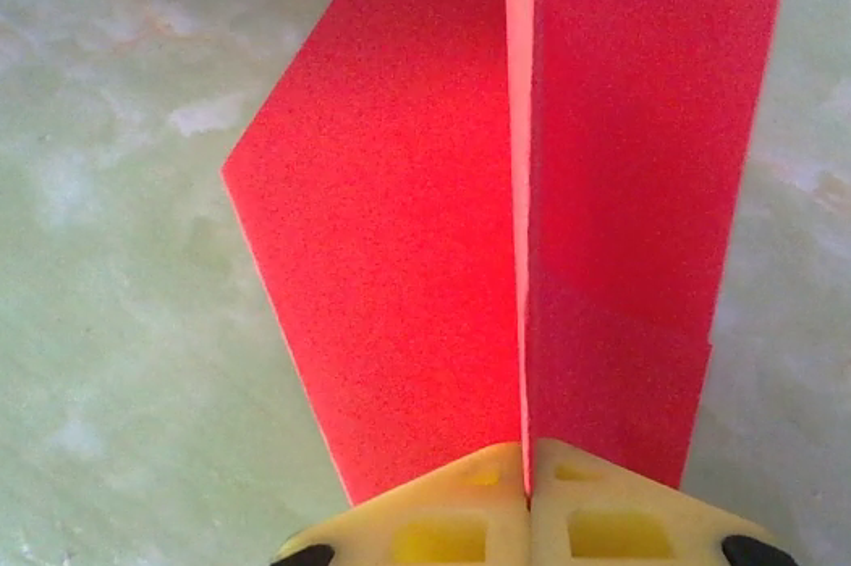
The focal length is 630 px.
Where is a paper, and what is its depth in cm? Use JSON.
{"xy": [452, 152], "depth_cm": 12.9}
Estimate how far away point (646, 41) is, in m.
0.15
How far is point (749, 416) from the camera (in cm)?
11.7
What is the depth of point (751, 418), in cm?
11.7
